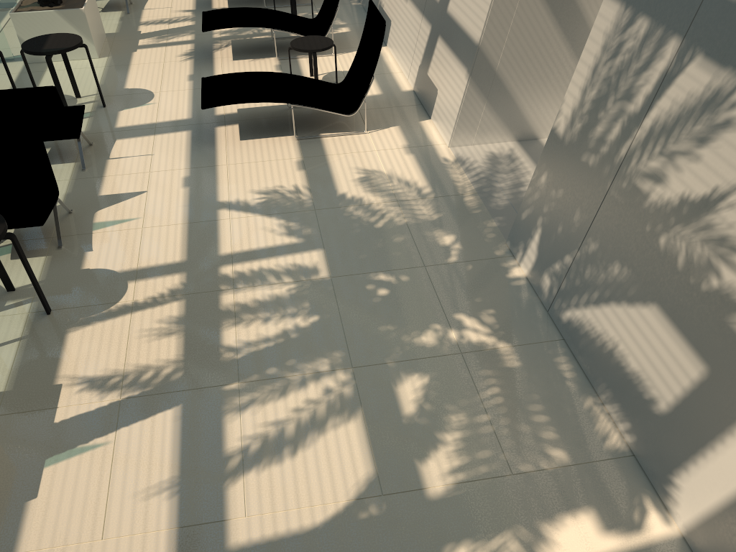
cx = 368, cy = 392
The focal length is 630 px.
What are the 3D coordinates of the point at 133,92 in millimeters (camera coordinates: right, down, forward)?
(-3092, -3956, 8257)

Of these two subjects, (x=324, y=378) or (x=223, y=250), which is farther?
(x=223, y=250)

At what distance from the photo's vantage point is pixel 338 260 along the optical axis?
18.1 feet

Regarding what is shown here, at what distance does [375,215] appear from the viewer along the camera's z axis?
6.02 meters

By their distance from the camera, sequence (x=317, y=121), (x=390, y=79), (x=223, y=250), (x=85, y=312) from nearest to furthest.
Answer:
(x=85, y=312), (x=223, y=250), (x=317, y=121), (x=390, y=79)

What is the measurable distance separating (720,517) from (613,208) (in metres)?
2.10

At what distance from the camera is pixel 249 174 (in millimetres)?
6639

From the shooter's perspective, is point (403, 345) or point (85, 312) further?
point (85, 312)

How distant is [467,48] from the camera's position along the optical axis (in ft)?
21.5

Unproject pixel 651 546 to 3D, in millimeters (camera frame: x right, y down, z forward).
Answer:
(1594, 866, 3523)

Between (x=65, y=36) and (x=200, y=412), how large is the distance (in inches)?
235

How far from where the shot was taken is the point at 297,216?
6031mm

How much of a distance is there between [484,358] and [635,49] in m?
2.21

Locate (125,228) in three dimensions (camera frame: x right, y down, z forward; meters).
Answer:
(-2.30, -1.56, 5.93)

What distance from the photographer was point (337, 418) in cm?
422

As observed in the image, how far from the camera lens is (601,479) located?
3.84 metres

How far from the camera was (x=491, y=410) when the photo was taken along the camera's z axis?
4.25 metres

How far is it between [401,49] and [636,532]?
7.61 m

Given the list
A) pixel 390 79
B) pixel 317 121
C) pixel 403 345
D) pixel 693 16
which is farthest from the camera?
pixel 390 79

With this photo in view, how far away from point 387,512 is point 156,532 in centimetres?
135

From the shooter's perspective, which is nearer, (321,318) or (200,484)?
(200,484)

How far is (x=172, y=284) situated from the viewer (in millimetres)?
5296

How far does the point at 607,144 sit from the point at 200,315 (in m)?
3.25
